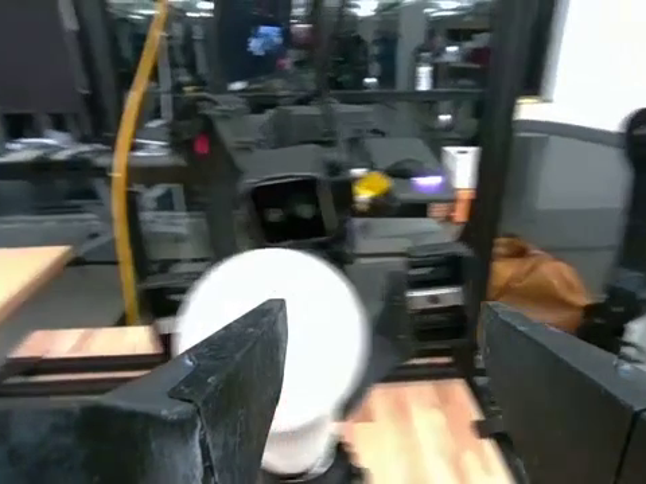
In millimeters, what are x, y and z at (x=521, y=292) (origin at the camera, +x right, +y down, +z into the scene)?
(517, 131, 1114)

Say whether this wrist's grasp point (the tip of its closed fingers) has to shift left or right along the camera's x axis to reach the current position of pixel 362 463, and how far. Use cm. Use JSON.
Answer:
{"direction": "right", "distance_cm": 3.9}

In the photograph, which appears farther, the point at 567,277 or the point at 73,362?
the point at 567,277

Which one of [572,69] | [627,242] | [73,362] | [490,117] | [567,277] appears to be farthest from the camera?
[572,69]

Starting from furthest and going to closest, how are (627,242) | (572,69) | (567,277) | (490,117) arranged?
(572,69) > (567,277) > (627,242) > (490,117)

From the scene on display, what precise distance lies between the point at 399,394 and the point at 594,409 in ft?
2.142

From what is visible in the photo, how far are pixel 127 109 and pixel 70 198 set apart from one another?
7.819ft

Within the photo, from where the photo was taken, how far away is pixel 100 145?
2032 millimetres

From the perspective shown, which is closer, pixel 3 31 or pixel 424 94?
pixel 3 31

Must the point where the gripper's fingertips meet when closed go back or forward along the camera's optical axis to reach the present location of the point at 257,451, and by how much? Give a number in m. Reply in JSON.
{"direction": "back", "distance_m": 0.026}

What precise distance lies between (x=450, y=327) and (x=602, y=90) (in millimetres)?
2994

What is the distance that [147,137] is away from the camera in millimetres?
975

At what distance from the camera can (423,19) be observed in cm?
352.6

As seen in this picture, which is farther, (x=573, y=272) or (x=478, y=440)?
(x=573, y=272)

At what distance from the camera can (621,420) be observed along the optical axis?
5.6 centimetres

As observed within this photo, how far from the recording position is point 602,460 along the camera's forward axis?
0.196ft

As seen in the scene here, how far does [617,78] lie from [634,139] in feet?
8.102

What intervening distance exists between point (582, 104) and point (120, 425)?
3.194 meters

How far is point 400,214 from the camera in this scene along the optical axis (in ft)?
3.230

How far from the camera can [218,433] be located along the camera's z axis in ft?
0.205

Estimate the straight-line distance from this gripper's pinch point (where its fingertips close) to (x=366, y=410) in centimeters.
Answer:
58.6

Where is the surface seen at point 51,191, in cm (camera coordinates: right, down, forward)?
(-182.6, -34.0, 296.0)

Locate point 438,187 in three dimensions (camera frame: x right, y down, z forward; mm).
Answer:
(266, -126, 999)

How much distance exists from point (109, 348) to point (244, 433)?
0.795 m

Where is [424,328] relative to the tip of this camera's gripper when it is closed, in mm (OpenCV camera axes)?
(43, 28, 128)

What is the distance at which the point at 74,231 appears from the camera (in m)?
2.839

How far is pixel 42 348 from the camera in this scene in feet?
2.516
